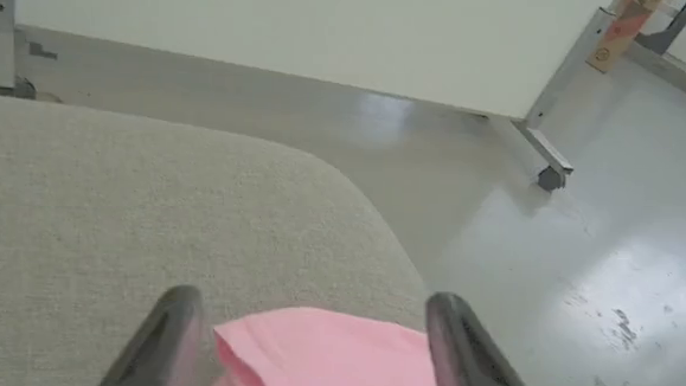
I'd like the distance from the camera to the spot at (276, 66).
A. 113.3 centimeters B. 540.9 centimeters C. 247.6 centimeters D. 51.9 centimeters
A
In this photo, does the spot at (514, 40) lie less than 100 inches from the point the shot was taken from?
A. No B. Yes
B
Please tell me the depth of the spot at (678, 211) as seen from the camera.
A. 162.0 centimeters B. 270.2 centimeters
A
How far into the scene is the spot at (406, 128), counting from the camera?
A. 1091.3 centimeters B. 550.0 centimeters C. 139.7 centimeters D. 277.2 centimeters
C
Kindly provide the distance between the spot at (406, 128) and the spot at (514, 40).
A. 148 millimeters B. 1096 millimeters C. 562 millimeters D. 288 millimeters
D
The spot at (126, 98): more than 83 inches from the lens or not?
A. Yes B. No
B
